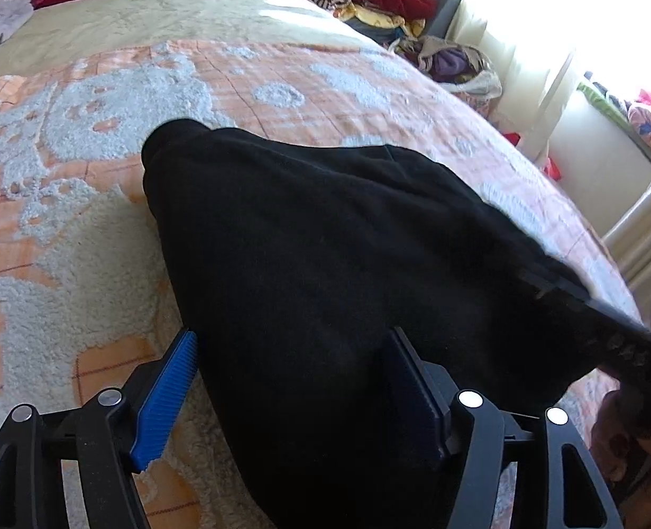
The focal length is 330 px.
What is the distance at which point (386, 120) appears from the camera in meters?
0.36

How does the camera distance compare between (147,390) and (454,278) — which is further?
(454,278)

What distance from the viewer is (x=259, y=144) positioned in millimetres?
180

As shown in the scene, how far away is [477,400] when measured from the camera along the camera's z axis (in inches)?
2.86

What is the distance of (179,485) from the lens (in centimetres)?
10.9

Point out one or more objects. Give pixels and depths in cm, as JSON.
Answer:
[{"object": "black fleece garment", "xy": [321, 255], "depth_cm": 13.6}]

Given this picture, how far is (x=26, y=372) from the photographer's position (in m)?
0.11

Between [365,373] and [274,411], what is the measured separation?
1.33 inches

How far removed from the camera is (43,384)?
0.11 meters

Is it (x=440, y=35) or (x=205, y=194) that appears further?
(x=440, y=35)

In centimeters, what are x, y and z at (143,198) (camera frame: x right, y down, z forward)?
(-12.4, -4.5, 19.5)

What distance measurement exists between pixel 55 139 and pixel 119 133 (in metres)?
0.07

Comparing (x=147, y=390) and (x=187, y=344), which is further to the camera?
(x=187, y=344)

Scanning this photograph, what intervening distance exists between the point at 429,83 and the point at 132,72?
1.713ft

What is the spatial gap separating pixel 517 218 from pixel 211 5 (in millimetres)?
854

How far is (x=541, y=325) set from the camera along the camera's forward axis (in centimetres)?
14.0

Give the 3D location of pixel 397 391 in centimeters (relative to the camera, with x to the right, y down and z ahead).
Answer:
(2.3, 4.0, 9.5)

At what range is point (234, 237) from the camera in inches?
5.12
